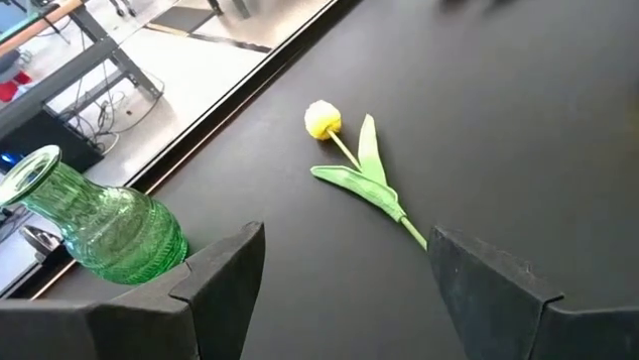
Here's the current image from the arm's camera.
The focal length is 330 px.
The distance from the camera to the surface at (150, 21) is 445.2cm.
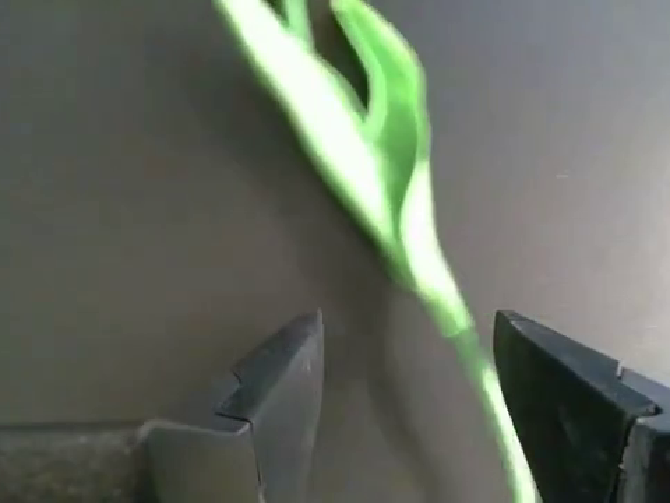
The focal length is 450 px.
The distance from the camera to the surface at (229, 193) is 12.8cm.
